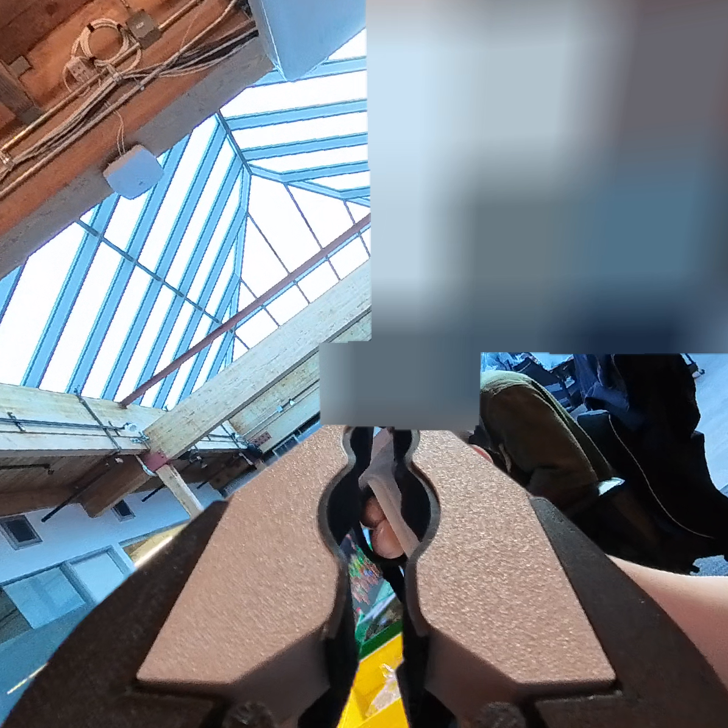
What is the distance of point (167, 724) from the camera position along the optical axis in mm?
54

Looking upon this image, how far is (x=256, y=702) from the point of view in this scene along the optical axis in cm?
5.8

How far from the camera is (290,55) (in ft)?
7.559

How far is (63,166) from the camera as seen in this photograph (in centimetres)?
246.8

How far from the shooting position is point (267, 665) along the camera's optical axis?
0.060m

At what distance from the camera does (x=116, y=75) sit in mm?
2425

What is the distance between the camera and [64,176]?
8.086 ft

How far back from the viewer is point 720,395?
3.335 m

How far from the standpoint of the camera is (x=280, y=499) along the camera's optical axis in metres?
0.093

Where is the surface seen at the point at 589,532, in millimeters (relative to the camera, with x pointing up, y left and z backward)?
(-413, -537, -1076)

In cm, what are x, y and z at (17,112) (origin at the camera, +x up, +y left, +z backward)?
(100.7, 146.5, -241.7)

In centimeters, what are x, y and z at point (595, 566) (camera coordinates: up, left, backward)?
(-3.4, -3.8, -7.4)
